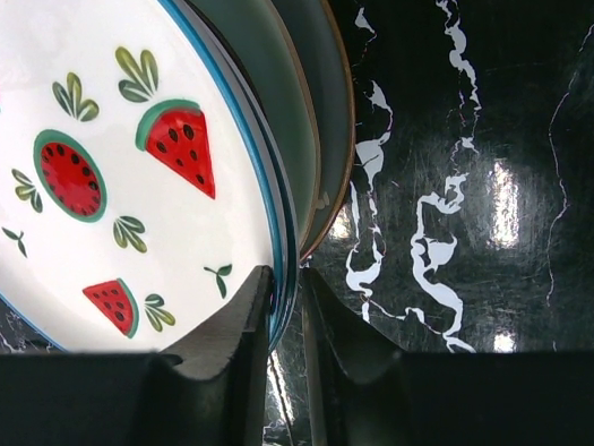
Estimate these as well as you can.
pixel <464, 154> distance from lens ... 20.3 cm
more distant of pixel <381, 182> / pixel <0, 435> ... pixel <381, 182>
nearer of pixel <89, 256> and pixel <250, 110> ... pixel <250, 110>
